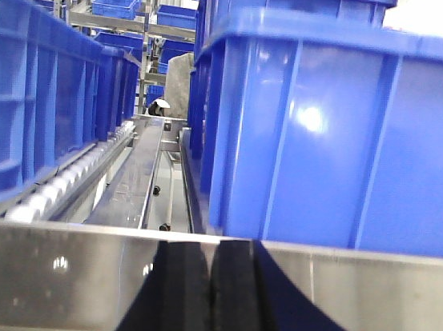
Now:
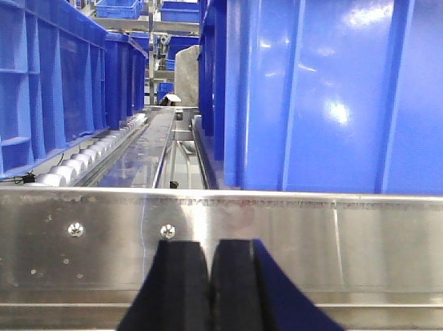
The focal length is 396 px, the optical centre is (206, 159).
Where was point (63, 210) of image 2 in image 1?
[50, 245]
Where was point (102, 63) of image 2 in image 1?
[96, 77]
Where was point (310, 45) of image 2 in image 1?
[300, 102]
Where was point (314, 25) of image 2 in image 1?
[304, 87]
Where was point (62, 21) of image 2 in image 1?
[60, 43]
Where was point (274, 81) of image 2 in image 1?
[262, 135]
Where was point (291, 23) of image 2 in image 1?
[283, 84]
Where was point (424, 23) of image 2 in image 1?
[405, 95]
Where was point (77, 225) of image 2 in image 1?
[62, 259]
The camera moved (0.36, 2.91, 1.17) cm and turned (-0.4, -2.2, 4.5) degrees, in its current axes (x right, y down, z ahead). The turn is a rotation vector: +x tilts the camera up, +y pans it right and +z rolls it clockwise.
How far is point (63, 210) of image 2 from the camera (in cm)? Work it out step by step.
Match in image 1: (50, 245)
Lens distortion: small
Without the rotation = (50, 245) rotated by (0.4, 2.2, -4.5) degrees = (74, 252)
Parallax in y = 252 − 210 = 42 px
Pixels from centre = 252 − 159 = 93 px
Depth = (focal length × move down − pixels from centre × move ahead) / parallax = (396 × 2.91 − 93 × 1.17) / 42 = (1152.36 − 108.81) / 42 = 1043.55 / 42 = 24.8 cm
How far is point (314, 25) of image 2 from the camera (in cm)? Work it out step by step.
Match in image 1: (304, 87)
Lens distortion: small
Without the rotation = (304, 87) rotated by (0.4, 2.2, -4.5) degrees = (314, 75)
Parallax in y = 75 − 25 = 50 px
Pixels from centre = 75 − 159 = -84 px
Depth = (focal length × move down − pixels from centre × move ahead) / parallax = (396 × 2.91 − (-84) × 1.17) / 50 = (1152.36 − (-98.28)) / 50 = 1250.64 / 50 = 25.0 cm
